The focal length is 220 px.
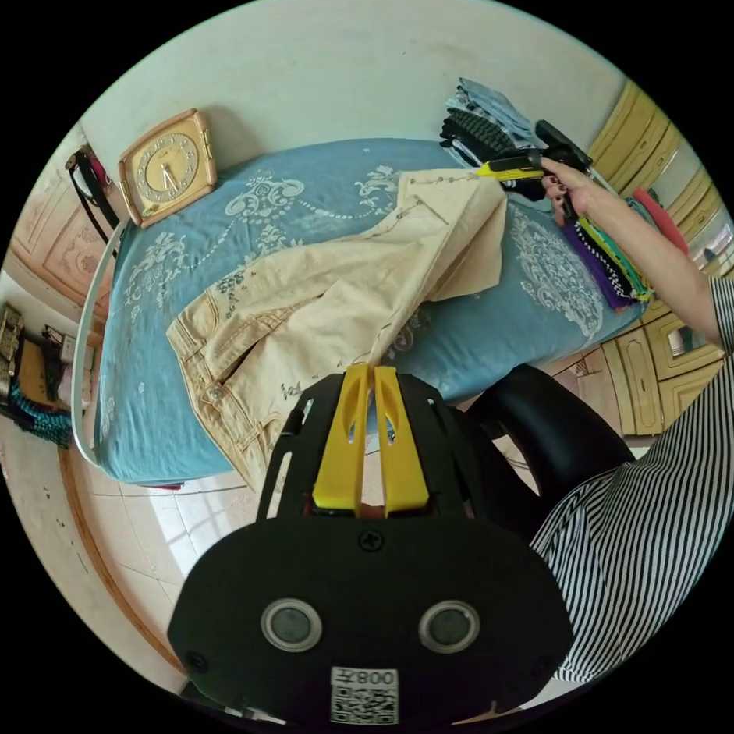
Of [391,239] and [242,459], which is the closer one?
[242,459]

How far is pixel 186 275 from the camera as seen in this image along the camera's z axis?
52.5 cm

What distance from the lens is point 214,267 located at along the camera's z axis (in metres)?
0.533

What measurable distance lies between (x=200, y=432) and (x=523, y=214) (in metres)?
1.364

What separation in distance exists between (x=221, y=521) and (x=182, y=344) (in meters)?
1.217

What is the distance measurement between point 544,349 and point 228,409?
815 mm

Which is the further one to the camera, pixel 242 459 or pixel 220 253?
pixel 220 253

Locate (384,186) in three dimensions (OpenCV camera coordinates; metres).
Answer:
(0.062, -0.660, 0.644)

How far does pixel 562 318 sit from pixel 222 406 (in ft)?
3.215

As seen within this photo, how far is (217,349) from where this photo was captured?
1.383ft

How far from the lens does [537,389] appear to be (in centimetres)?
44.4

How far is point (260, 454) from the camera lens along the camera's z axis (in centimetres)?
41.6

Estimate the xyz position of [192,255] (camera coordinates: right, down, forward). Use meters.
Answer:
(-0.588, -0.381, 0.546)

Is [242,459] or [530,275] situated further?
[530,275]

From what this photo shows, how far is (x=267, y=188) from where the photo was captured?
0.630 m

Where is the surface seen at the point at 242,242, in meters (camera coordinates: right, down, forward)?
(-0.385, -0.390, 0.559)

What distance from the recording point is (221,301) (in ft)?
1.577

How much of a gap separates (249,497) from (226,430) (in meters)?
0.903

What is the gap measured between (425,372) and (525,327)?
1.091 feet

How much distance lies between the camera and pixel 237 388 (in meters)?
0.433

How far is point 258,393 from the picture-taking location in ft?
1.432
